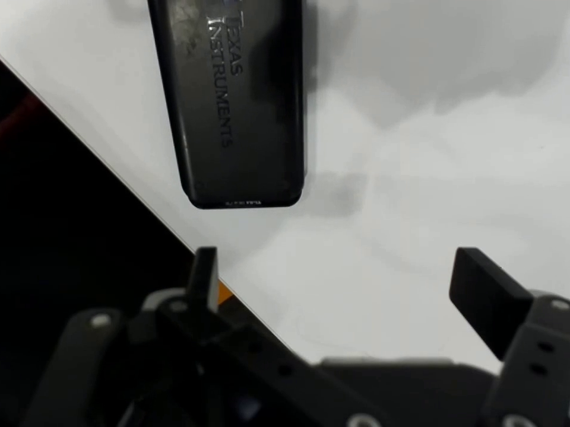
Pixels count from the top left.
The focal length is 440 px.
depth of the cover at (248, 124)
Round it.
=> Maybe 27 cm.
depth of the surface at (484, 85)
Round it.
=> Maybe 28 cm.
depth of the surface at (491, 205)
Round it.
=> Maybe 33 cm.
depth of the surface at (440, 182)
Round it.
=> Maybe 32 cm.
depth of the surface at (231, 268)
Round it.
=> Maybe 37 cm.
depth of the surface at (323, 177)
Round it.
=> Maybe 32 cm.
